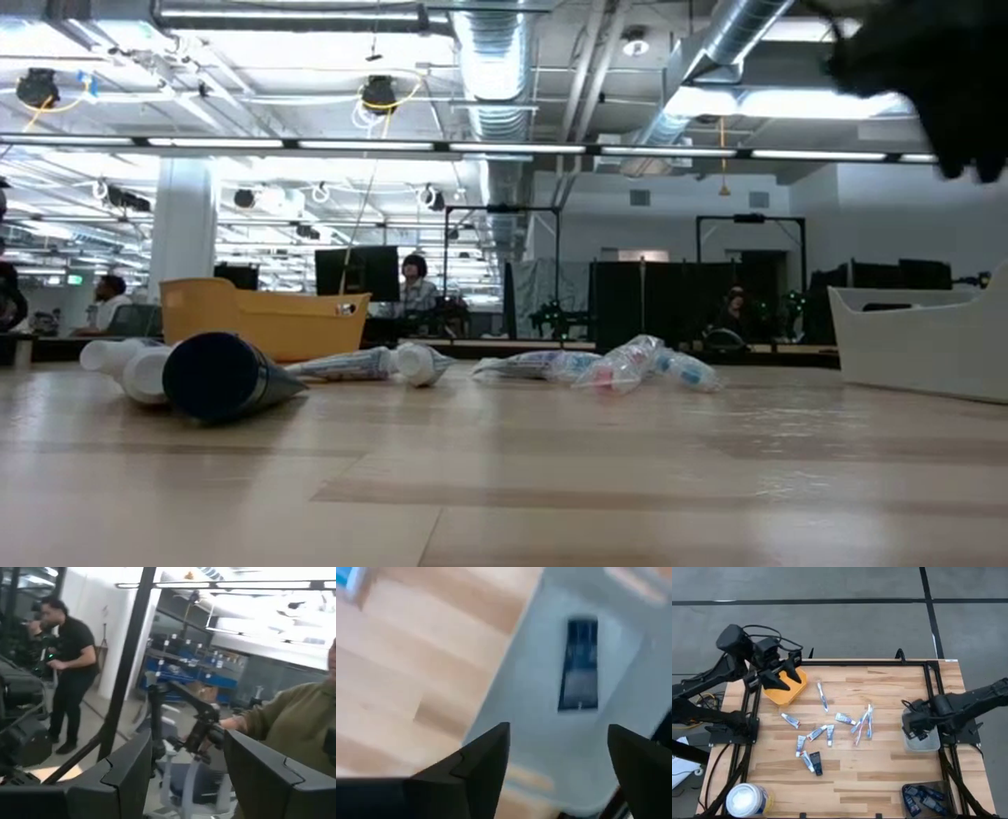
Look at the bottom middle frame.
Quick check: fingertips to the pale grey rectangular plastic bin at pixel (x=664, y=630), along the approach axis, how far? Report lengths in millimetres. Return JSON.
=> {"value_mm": 113}
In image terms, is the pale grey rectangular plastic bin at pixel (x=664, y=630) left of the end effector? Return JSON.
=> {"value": false}
